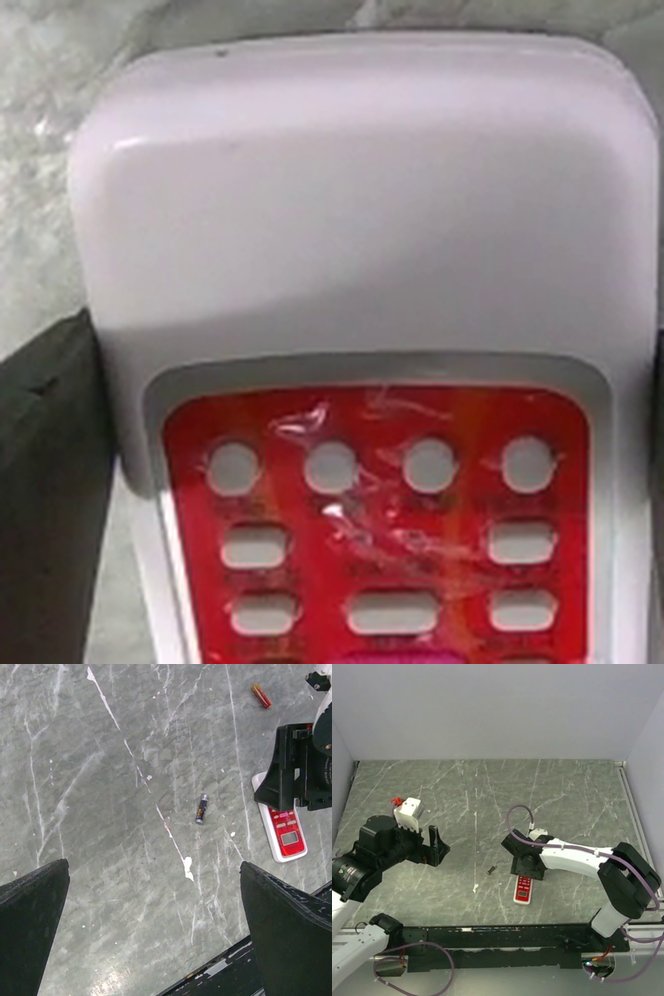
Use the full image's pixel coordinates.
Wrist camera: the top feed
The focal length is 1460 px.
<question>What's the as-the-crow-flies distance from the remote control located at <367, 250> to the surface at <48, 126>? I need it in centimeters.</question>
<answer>Estimated: 3.9 cm.</answer>
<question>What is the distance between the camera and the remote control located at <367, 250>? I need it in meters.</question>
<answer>It's 0.131 m away.</answer>
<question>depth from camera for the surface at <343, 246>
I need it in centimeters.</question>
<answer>The surface at <343, 246> sits about 13.1 cm away.</answer>
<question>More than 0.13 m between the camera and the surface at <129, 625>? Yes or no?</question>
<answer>yes</answer>
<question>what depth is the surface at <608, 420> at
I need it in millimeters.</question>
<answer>The surface at <608, 420> sits about 140 mm away.</answer>
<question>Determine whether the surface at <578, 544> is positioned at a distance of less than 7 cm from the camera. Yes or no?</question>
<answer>no</answer>
